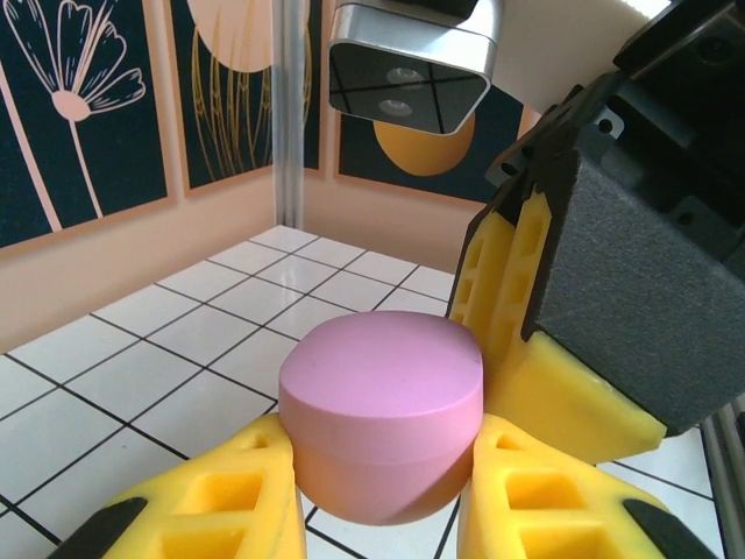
Prompt: Estimate how far from the lens the pink charging case is.
Response: ~7.2 cm

Prompt: Before I do anything, I need to know how wide the pink charging case is.
Response: ~3.6 cm

Prompt: What's the z-distance of the tiled table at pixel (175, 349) from the camera?
Response: ~53.3 cm

